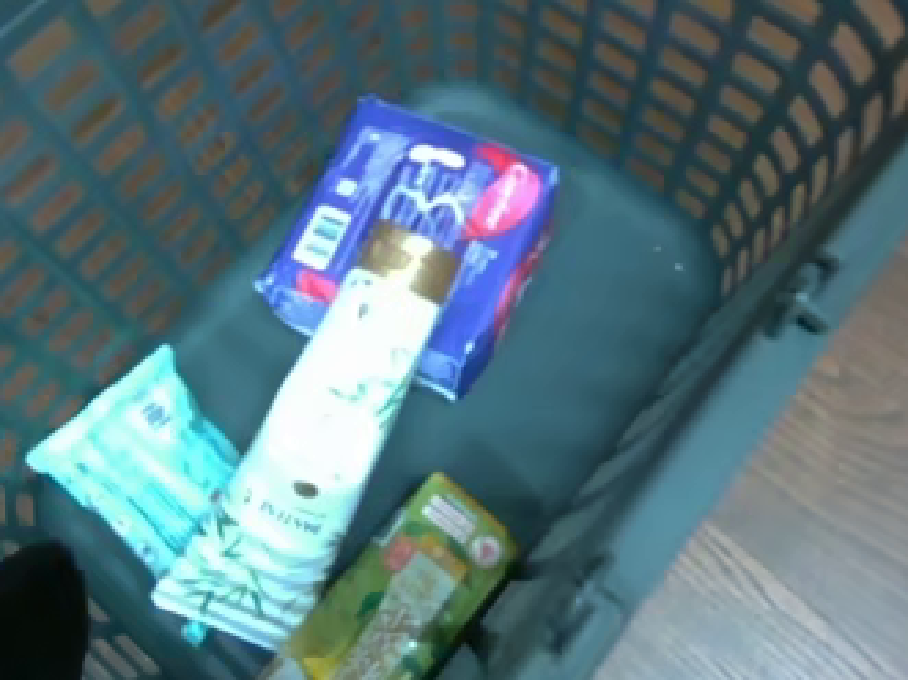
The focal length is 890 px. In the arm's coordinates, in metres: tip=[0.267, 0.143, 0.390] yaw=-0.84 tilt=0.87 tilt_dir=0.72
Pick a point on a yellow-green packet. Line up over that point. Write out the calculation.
Yellow-green packet: pixel (382, 629)
Spot straight below the gripper: (475, 648)
Error right in the image ≈ -0.041 m
Error up in the image ≈ 0.008 m
Image right, in the arm's axes = (cos(yaw), sin(yaw)) = (cos(-0.84), sin(-0.84)) = (0.667, -0.745)
Image up, in the arm's axes = (-sin(yaw), cos(yaw)) = (0.745, 0.667)
Move = error right · image right + error up · image up = -0.041 · (0.667, -0.745) + 0.008 · (0.745, 0.667) = (-0.021, 0.036) m
Target = tip + move = (0.267, 0.143) + (-0.021, 0.036) = (0.246, 0.179) m
Length of the move = √((-0.021)² + 0.036²) = 0.042 m
Lined up already (within 0.02 m)? 0.042 ≥ 0.02, so no
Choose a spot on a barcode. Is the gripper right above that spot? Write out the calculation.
Barcode: pixel (314, 250)
Spot straight below the gripper: (475, 648)
Error right in the image ≈ -0.085 m
Error up in the image ≈ 0.187 m
Image right, in the arm's axes = (cos(yaw), sin(yaw)) = (cos(-0.84), sin(-0.84)) = (0.667, -0.745)
Image up, in the arm's axes = (-sin(yaw), cos(yaw)) = (0.745, 0.667)
Move = error right · image right + error up · image up = -0.085 · (0.667, -0.745) + 0.187 · (0.745, 0.667) = (0.083, 0.188) m
Target = tip + move = (0.267, 0.143) + (0.083, 0.188) = (0.350, 0.331) m
Length of the move = √(0.083² + 0.188²) = 0.206 m
Lined up (within 0.02 m)? 0.206 ≥ 0.02, so no
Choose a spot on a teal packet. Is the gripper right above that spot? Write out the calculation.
Teal packet: pixel (138, 456)
Spot straight below the gripper: (475, 648)
Error right in the image ≈ -0.170 m
Error up in the image ≈ 0.088 m
Image right, in the arm's axes = (cos(yaw), sin(yaw)) = (cos(-0.84), sin(-0.84)) = (0.667, -0.745)
Image up, in the arm's axes = (-sin(yaw), cos(yaw)) = (0.745, 0.667)
Move = error right · image right + error up · image up = -0.170 · (0.667, -0.745) + 0.088 · (0.745, 0.667) = (-0.048, 0.185) m
Target = tip + move = (0.267, 0.143) + (-0.048, 0.185) = (0.219, 0.328) m
Length of the move = √((-0.048)² + 0.185²) = 0.191 m
Lined up (within 0.02 m)? 0.191 ≥ 0.02, so no
